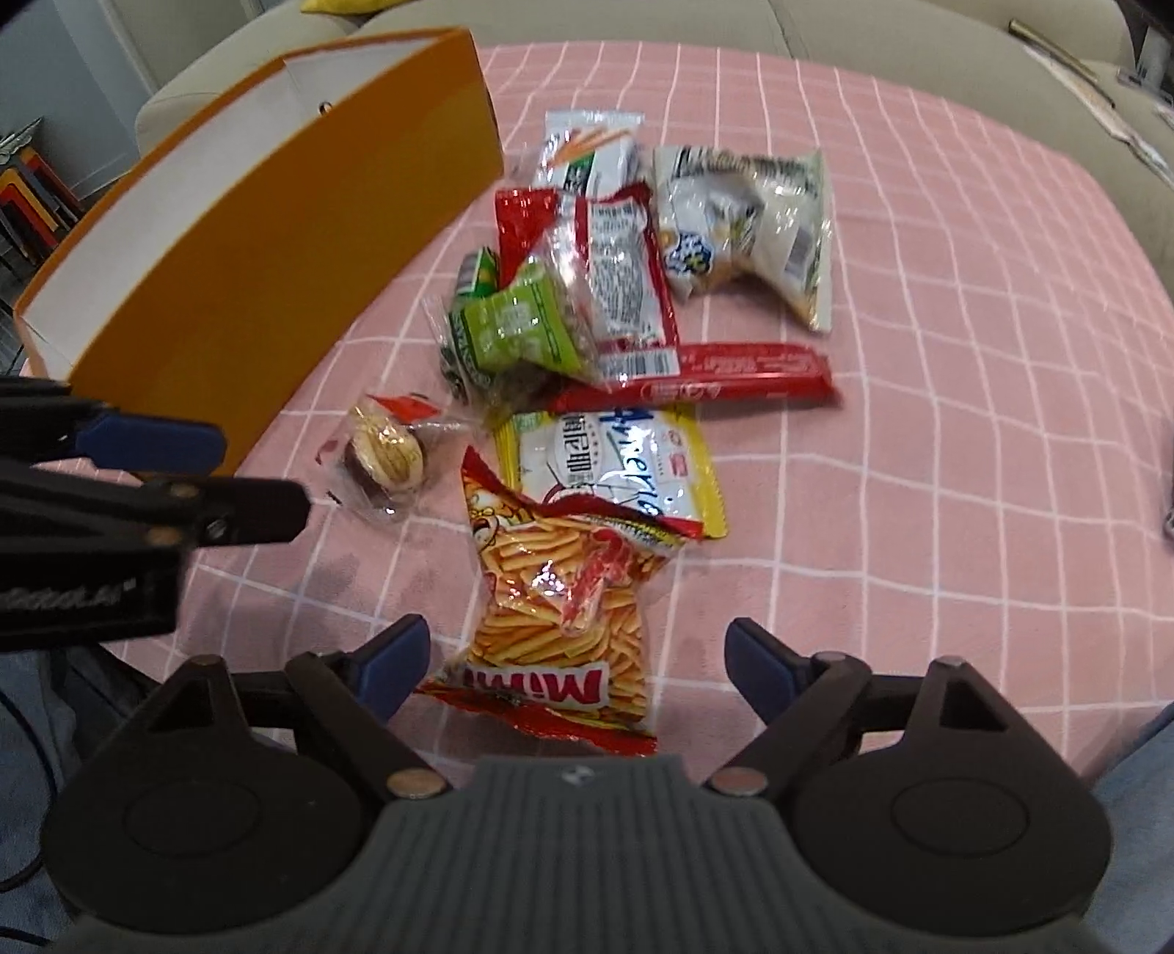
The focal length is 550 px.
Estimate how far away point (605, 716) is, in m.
0.160
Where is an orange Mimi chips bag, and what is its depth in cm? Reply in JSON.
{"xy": [552, 660], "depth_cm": 15.2}
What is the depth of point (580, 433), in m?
0.223
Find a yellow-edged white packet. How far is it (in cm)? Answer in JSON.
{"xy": [642, 459], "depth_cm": 21.7}
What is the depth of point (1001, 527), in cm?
19.5
